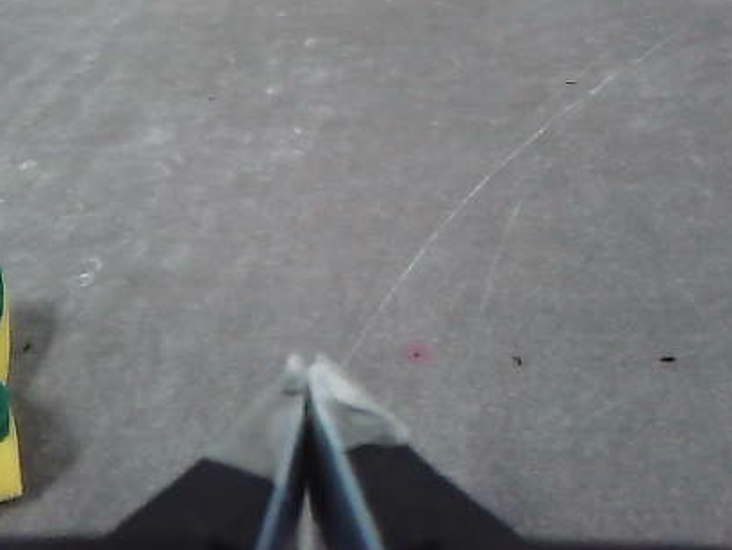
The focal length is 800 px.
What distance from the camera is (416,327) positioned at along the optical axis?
0.326 metres

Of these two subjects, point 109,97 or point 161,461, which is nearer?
point 161,461

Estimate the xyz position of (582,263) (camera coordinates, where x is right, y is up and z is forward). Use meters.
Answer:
(0.093, 0.005, 0.354)

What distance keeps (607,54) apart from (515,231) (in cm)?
21.7

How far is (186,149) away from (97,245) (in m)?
0.098

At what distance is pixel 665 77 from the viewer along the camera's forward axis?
49.5cm

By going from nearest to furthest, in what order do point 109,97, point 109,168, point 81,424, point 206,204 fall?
1. point 81,424
2. point 206,204
3. point 109,168
4. point 109,97

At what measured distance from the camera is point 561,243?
0.367 meters

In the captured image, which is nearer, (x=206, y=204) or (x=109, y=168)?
(x=206, y=204)

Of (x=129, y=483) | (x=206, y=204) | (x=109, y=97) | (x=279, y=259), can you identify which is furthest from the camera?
(x=109, y=97)

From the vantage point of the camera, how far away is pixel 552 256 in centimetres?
36.0

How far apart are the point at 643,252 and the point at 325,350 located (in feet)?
0.482

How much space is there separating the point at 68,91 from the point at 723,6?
1.524 ft

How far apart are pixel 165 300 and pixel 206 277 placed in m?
0.023

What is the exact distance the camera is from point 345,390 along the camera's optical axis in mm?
123

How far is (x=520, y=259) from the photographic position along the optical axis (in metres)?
0.359

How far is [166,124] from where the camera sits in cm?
48.6

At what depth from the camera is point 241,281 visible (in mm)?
356

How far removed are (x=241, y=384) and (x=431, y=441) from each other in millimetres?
75

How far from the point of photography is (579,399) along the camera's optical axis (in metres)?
0.293

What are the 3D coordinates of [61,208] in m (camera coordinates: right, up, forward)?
(-0.160, 0.035, 0.414)

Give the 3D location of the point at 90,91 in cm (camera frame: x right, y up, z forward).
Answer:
(-18.9, 12.5, 53.4)

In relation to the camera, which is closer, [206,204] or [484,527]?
[484,527]
